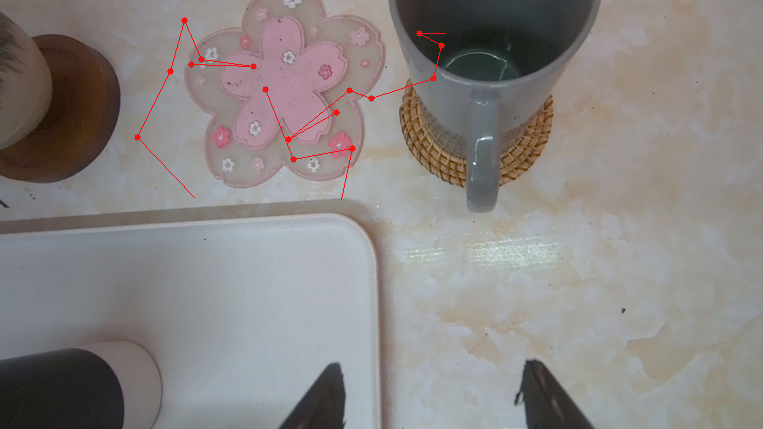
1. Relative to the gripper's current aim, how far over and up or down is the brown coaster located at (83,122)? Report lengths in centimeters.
25.7 cm left; 1.4 cm up
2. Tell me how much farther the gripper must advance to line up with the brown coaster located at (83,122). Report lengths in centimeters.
~18.8 cm
